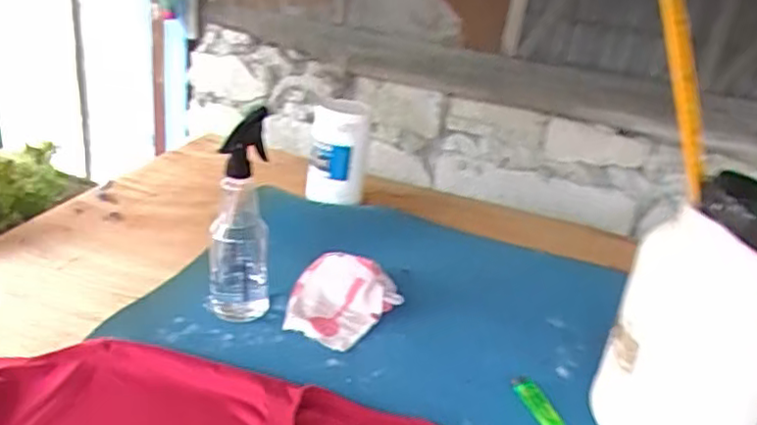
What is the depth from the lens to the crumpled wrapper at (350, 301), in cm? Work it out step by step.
Opposite edges: (285, 330), (368, 258)
Physical size parallel to the image plane ~ 13.9 cm
Size in the image = sqrt((368 - 285)**2 + (330 - 258)**2) = 110 px
Focal length ~ 660 px
Distance from the camera = focal length * physical size / size in the image = 660 * 13.9 / 110 = 83.4 cm
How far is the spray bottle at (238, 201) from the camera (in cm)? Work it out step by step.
Opposite edges: (243, 117), (245, 322)
Physical size parallel to the image plane ~ 24.8 cm
Size in the image = sqrt((245 - 243)**2 + (322 - 117)**2) = 205 px
Distance from the camera = focal length * physical size / size in the image = 660 * 24.8 / 205 = 79.8 cm
